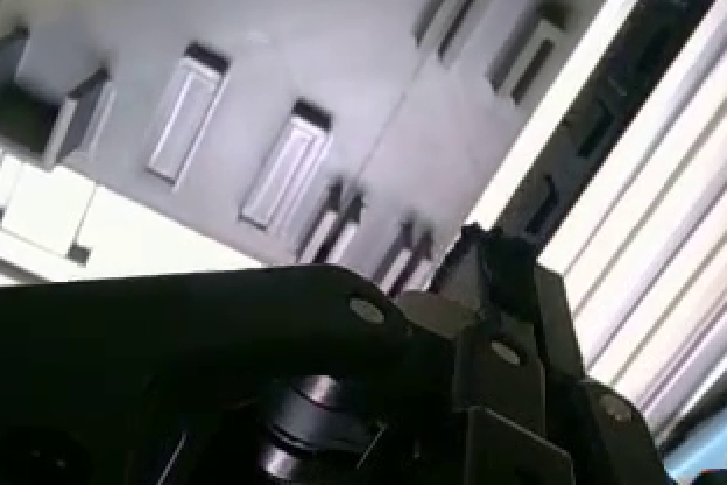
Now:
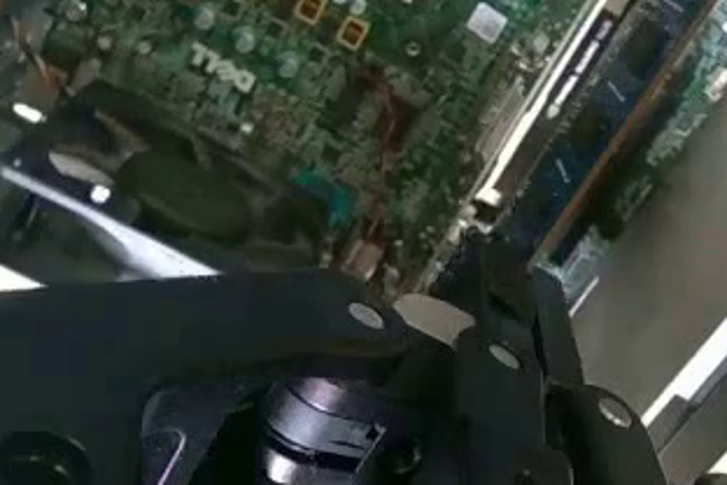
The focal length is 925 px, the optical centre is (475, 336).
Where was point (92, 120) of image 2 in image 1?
out of view
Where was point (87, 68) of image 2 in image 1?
out of view
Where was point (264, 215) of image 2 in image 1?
out of view
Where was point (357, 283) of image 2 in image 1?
on the gripper
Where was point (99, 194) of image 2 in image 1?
out of view
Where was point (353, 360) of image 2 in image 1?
on the gripper
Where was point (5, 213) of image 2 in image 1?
out of view
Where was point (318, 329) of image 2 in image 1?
on the gripper
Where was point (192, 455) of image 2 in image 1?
on the gripper
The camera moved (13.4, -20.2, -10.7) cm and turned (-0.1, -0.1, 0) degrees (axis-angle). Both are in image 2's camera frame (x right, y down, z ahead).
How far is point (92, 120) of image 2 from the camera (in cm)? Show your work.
In image 1: out of view, so can't triangulate
Depth by eye ≈ 29.2 cm
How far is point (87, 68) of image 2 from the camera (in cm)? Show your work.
In image 1: out of view, so can't triangulate
Depth by eye ≈ 35.7 cm
